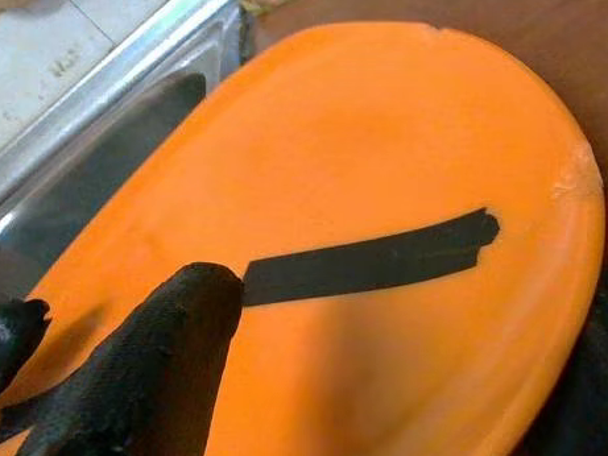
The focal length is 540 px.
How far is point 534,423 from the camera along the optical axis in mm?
75

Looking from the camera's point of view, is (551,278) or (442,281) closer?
(551,278)

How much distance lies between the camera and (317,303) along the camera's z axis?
13.8 centimetres

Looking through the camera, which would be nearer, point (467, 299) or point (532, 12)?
point (467, 299)

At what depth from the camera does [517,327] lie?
0.282ft

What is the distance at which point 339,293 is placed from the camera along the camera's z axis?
0.445 ft

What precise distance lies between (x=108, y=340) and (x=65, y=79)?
52.1 cm

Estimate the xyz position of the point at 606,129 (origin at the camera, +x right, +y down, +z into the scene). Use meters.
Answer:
(0.074, -0.024, 0.127)

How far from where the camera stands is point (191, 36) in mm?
449

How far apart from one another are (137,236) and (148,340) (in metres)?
0.19

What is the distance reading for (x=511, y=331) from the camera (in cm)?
8.7

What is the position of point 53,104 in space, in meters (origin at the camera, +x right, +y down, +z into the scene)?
(-0.249, -0.123, 0.541)

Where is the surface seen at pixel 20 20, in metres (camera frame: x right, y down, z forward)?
(-0.255, -0.187, 0.493)

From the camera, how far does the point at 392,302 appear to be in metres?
0.12

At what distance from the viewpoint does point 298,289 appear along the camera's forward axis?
0.15 metres

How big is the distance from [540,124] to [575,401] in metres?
0.06

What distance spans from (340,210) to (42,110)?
0.49 m

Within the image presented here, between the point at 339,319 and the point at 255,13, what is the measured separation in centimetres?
30.9

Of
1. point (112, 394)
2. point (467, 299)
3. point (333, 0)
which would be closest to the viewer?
point (112, 394)

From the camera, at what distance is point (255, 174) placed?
0.686ft

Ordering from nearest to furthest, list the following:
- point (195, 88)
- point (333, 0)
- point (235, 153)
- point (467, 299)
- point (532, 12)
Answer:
point (467, 299) → point (532, 12) → point (235, 153) → point (333, 0) → point (195, 88)

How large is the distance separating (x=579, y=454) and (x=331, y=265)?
84 mm

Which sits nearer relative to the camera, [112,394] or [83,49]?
[112,394]
